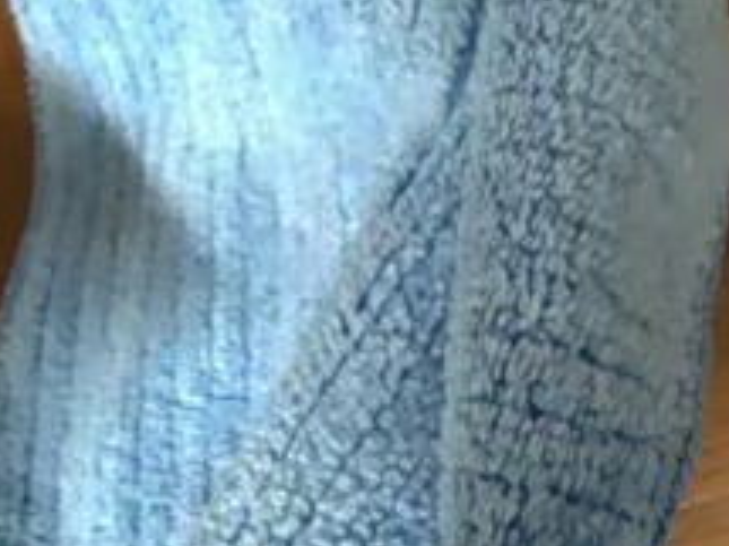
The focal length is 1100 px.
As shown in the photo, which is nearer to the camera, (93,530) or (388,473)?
(388,473)

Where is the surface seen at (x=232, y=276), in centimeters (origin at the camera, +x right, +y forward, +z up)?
(-2.4, 21.3, -0.1)

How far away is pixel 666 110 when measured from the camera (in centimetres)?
12.7

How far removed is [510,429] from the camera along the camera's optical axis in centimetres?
11.0

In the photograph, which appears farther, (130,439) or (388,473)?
(130,439)

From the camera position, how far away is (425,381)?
125 millimetres

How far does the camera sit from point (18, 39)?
0.861 feet

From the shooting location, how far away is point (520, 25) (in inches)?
5.16

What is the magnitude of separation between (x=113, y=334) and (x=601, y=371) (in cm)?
13.4

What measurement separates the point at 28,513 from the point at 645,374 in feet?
0.500

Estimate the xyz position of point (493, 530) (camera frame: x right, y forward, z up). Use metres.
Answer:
(0.013, 0.106, -0.025)

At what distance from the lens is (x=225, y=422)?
209 millimetres

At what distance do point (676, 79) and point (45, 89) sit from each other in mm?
152

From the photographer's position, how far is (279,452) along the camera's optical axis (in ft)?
0.427

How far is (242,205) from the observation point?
214mm

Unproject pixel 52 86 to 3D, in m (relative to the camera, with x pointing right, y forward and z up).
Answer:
(-0.064, 0.239, 0.039)

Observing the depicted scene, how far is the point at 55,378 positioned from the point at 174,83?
6.4 cm

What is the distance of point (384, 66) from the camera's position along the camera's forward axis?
200 mm

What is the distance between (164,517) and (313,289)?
53 millimetres

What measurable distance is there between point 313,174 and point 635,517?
10.7 centimetres
